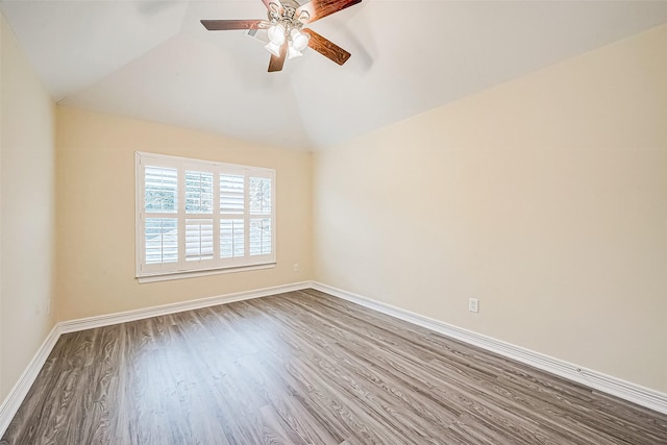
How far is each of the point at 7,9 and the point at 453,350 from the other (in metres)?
3.99

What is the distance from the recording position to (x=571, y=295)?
212 cm

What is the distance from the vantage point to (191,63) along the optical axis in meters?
2.94

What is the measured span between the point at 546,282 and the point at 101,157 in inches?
181

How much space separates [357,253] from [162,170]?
2.80 meters

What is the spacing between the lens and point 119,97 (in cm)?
299

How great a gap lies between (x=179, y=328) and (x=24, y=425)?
1427 mm

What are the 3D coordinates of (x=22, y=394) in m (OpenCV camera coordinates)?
(-2.07, 1.14, 1.82)

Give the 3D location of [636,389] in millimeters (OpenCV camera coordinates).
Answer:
(2030, 1118, 1833)

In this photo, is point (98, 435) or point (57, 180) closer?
point (98, 435)

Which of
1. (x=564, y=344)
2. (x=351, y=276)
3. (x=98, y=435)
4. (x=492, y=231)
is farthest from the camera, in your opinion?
(x=351, y=276)

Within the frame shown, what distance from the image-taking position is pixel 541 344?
2252mm

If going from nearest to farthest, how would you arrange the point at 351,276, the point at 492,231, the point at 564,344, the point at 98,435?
the point at 98,435 → the point at 564,344 → the point at 492,231 → the point at 351,276

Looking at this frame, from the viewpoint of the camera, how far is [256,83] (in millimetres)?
3377

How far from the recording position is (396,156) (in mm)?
3414

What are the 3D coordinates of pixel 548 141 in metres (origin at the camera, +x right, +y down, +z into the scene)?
(1.74, -0.66, 2.21)

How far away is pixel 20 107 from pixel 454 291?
385 centimetres

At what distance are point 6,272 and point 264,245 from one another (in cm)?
285

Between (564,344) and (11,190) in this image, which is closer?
(11,190)

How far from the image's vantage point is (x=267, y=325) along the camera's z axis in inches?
123

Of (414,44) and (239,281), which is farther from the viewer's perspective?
(239,281)

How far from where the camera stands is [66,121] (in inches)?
114

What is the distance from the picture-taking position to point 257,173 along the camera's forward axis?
4.28 metres
